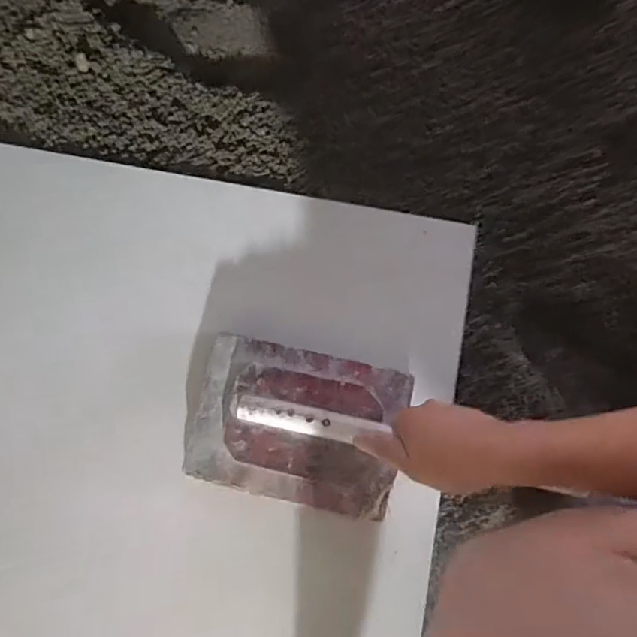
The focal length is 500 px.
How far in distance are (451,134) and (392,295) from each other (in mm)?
212

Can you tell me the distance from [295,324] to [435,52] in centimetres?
40.5

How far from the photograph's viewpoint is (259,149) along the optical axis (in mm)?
639

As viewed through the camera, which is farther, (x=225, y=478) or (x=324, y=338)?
(x=324, y=338)

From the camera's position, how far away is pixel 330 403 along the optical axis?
1.684ft

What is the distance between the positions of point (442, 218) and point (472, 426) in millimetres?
284

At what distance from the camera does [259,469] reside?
51.1cm

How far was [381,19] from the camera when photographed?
66.7 cm

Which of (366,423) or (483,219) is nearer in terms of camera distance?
(366,423)

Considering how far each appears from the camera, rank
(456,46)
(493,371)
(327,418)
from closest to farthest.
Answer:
(327,418) → (493,371) → (456,46)

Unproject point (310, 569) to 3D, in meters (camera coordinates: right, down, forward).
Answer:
(-0.008, 0.270, 0.539)

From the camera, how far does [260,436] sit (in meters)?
0.510

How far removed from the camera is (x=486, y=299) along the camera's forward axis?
0.586 metres

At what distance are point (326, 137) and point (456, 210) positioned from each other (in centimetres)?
18.9

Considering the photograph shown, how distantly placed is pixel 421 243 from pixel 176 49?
16.54 inches

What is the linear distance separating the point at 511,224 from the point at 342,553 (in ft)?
1.391

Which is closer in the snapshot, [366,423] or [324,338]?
[366,423]

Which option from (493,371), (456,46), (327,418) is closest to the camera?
(327,418)

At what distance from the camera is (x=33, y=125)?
25.65 inches

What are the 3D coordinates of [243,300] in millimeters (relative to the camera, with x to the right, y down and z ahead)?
(-88, -22, 593)

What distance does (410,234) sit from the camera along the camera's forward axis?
2.001 ft

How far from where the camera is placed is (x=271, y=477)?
20.16 inches

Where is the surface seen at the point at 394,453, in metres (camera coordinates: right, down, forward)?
(0.068, 0.121, 0.449)
